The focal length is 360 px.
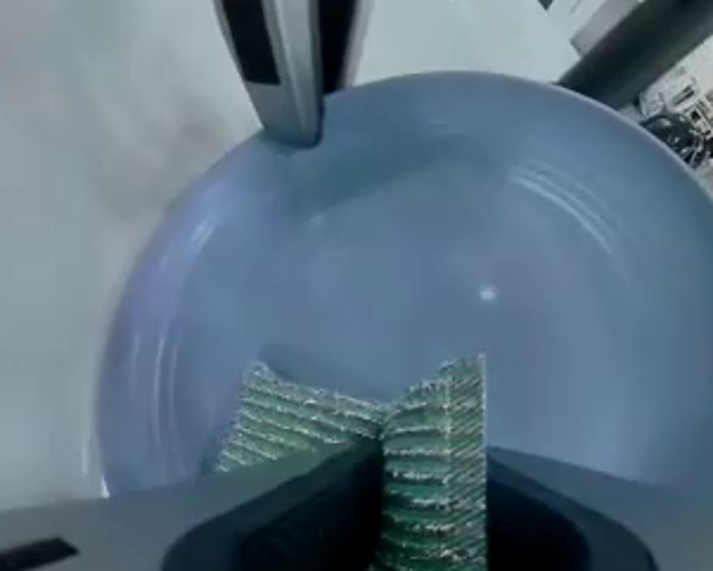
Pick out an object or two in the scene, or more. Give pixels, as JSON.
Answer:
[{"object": "green scrubber", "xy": [408, 524]}]

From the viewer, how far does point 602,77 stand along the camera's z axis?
5.72 inches

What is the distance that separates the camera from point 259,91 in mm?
135

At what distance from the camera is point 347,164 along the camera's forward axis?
0.164 m

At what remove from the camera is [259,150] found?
16.0 cm

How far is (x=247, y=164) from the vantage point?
161mm

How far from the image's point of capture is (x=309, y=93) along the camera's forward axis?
13.9 centimetres

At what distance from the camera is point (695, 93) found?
226.6 centimetres

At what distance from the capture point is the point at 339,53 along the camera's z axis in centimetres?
15.7
